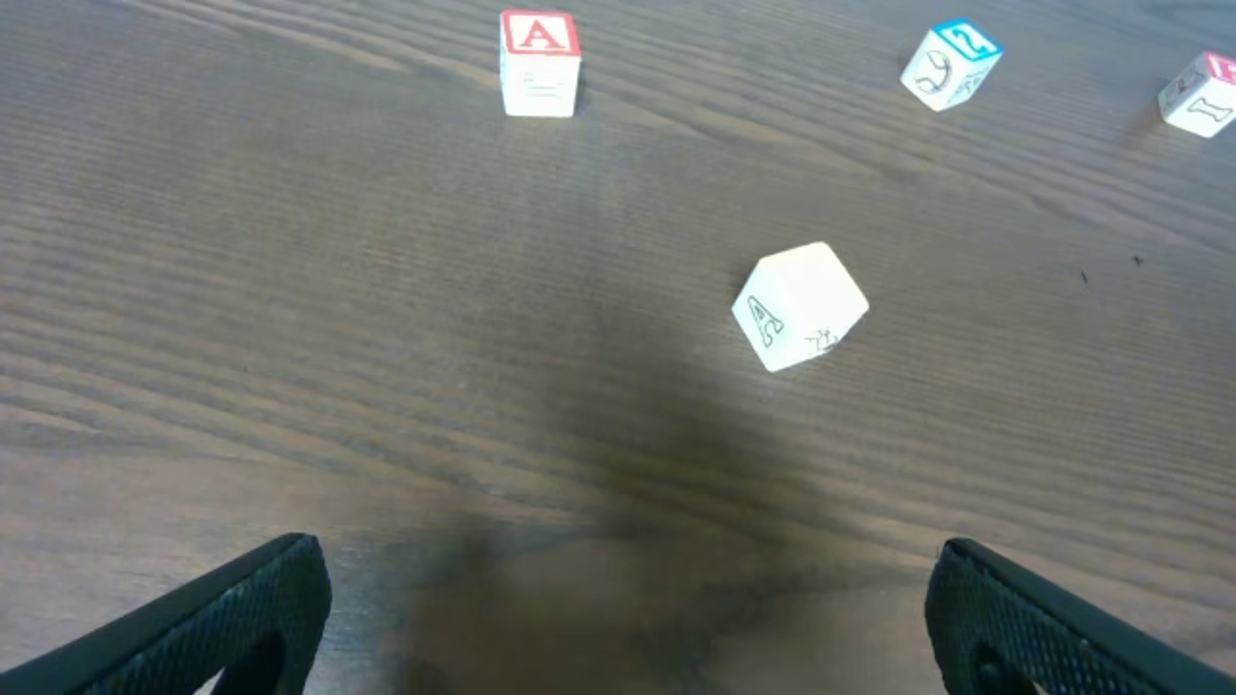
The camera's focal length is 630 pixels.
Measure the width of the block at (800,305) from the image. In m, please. 0.041 metres
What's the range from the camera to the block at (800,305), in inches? 8.1 inches
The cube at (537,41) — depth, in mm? 252 millimetres
